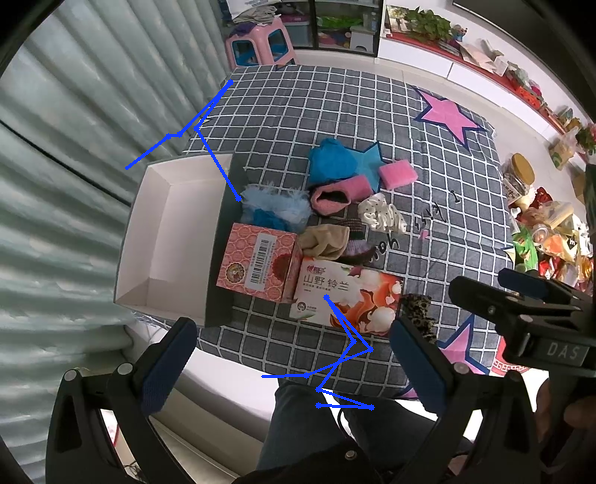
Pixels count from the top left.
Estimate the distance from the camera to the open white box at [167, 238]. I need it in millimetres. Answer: It's about 427 millimetres away.
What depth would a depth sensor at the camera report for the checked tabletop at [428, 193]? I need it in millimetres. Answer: It's about 410 millimetres away.
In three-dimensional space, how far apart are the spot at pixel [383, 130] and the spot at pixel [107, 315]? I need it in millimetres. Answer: 1091 millimetres
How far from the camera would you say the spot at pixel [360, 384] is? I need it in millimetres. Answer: Roughly 339 millimetres.
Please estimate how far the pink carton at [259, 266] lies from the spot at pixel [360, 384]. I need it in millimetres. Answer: About 281 millimetres, straight-line.
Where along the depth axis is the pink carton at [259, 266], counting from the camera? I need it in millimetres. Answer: Roughly 241 millimetres from the viewpoint.
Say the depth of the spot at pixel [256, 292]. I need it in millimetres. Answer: Its depth is about 234 millimetres.
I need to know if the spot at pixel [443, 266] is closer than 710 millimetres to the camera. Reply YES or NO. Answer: YES.
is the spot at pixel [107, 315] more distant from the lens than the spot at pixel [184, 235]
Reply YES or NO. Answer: YES.
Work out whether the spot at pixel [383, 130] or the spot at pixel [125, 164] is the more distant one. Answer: The spot at pixel [125, 164] is further.
